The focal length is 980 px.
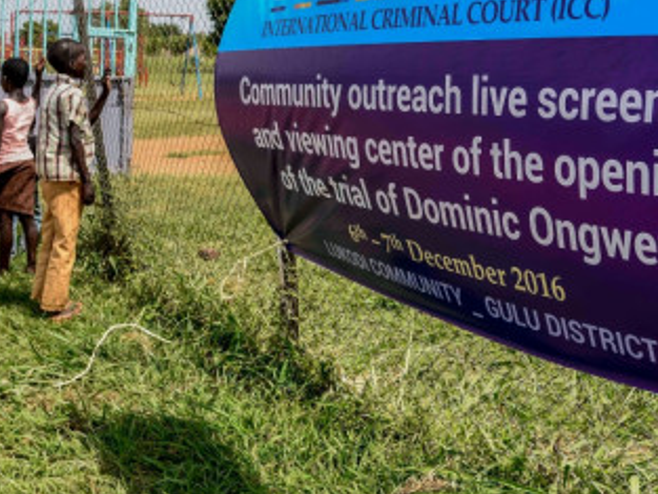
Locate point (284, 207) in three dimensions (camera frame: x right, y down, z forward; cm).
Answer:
(-16, -15, 365)

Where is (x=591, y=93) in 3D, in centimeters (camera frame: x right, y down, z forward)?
(56, -33, 204)

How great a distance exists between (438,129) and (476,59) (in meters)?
0.25

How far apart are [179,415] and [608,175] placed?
98.7 inches

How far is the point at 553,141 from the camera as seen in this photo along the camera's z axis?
7.08 feet

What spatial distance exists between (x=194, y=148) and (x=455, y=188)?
299 centimetres

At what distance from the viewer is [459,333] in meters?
4.55

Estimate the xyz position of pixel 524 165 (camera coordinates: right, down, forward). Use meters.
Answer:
(0.46, -0.19, 2.26)

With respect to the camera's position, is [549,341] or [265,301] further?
[265,301]

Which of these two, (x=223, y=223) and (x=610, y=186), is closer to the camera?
(x=610, y=186)

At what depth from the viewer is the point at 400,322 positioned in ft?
16.0

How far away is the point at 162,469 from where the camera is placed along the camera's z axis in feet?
12.0

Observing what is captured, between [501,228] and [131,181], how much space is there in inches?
175

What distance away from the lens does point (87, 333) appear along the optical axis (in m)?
5.08

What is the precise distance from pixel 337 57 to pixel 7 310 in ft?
11.2

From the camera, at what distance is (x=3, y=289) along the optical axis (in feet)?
20.6

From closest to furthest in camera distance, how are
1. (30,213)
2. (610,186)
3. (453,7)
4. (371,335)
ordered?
(610,186) < (453,7) < (371,335) < (30,213)

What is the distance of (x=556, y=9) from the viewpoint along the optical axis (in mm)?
2121

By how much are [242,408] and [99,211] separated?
3075 millimetres

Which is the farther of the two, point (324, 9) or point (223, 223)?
point (223, 223)

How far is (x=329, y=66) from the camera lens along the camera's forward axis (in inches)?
122

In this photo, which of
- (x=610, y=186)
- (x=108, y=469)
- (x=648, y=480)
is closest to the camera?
(x=610, y=186)

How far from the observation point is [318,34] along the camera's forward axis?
10.5ft
